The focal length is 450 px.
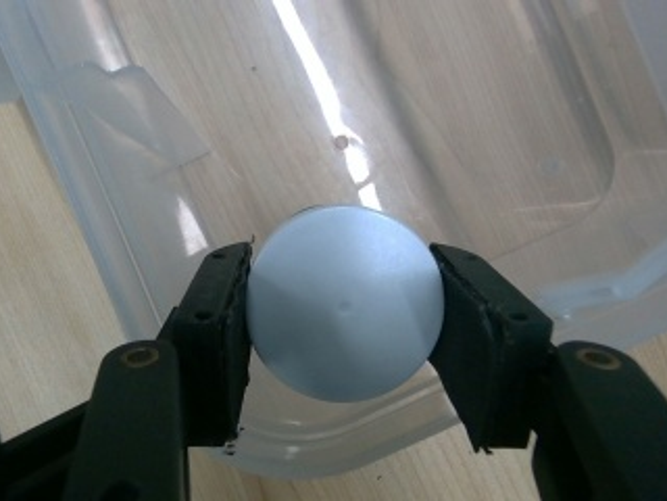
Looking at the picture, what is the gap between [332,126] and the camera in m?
0.195

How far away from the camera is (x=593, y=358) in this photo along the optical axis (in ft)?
0.234

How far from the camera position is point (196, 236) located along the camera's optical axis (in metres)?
0.191

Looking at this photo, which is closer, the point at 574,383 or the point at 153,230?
the point at 574,383

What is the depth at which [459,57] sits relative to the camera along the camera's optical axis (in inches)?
7.89

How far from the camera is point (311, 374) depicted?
0.083 metres

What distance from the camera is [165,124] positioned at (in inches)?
7.43

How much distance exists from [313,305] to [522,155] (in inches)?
6.19

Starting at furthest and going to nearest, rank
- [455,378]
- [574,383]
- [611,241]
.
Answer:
[611,241] → [455,378] → [574,383]

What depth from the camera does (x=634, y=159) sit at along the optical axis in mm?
208

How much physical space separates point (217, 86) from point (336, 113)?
5.2 cm

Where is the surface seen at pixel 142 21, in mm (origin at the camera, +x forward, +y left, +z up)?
(187, 82, 98)

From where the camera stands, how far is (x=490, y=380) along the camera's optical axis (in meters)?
0.073

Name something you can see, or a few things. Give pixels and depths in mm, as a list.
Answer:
- pale blue ball (342, 303): 82 mm

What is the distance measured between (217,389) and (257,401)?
13.1 centimetres

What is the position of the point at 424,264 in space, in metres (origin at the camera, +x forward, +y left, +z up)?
(0.087, -0.017, -0.003)

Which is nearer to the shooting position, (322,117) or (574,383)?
(574,383)

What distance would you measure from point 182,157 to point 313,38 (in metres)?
0.076
